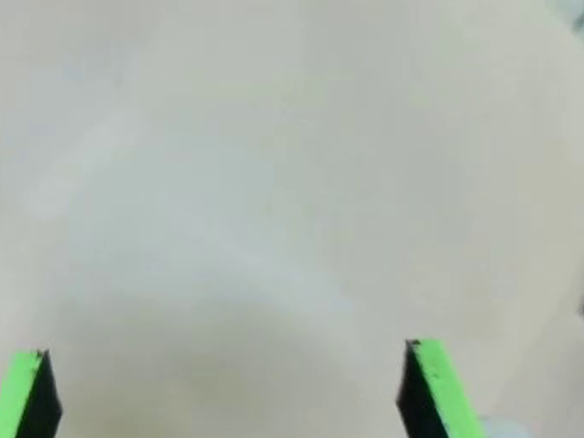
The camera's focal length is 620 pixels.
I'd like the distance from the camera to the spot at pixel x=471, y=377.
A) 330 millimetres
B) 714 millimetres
A
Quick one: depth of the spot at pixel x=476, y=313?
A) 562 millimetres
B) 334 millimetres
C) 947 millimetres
B
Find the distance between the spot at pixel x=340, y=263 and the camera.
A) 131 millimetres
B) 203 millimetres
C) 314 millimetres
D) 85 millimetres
C
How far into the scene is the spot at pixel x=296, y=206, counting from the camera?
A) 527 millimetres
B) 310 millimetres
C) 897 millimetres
B
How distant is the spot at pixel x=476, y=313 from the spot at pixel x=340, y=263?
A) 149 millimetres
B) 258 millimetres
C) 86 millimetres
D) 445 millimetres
C
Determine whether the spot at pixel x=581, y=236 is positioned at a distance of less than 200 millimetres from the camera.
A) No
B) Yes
A
